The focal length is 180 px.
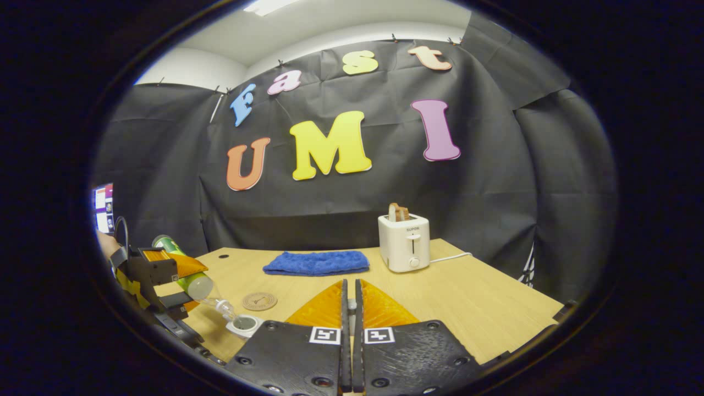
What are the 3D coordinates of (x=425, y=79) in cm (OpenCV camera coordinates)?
(33.0, -64.5, 57.7)

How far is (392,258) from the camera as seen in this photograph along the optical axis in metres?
0.43

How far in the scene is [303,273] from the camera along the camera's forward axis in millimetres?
471

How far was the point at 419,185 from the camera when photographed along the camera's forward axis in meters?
0.61

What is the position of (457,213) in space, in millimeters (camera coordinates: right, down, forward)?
(389, 50, 581)

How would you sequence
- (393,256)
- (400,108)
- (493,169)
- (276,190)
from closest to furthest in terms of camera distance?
(393,256)
(493,169)
(400,108)
(276,190)

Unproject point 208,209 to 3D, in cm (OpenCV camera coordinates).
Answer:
(-87.8, 5.0, 79.0)

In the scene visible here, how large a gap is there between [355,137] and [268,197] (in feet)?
1.61

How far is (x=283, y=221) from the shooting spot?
2.368 ft

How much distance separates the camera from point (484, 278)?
0.29 metres

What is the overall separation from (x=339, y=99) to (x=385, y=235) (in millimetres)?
704

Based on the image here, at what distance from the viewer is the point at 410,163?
0.61m

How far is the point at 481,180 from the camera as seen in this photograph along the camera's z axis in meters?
0.53

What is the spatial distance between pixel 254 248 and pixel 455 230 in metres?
0.92

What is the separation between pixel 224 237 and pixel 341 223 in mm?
721

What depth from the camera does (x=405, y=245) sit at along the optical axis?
416 millimetres

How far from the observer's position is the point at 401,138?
618 mm

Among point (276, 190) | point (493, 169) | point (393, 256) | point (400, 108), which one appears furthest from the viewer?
point (276, 190)

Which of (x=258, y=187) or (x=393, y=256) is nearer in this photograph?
(x=393, y=256)

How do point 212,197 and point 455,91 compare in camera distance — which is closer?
point 455,91

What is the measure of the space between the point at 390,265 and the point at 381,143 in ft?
1.63

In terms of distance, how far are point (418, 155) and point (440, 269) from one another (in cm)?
44.8

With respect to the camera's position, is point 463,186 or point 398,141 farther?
point 398,141
